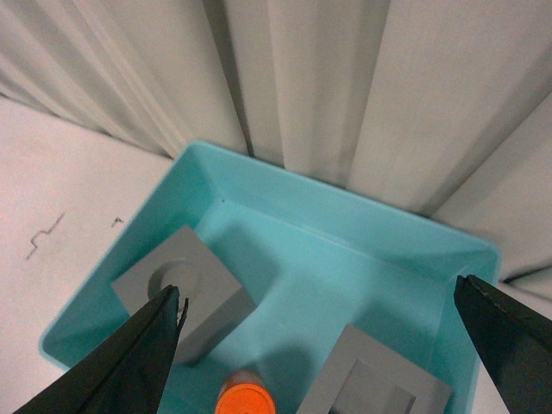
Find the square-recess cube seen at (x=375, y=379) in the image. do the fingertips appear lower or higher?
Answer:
Higher.
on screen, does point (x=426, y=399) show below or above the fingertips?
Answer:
Below.
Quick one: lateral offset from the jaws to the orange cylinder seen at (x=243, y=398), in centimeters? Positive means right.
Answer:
-3.4
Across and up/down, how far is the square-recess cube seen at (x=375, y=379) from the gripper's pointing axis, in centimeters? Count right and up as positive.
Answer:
[7.0, -18.0]
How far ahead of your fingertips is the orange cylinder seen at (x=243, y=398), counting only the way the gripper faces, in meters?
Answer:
0.082
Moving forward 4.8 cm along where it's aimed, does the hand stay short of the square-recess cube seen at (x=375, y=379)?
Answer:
Yes.
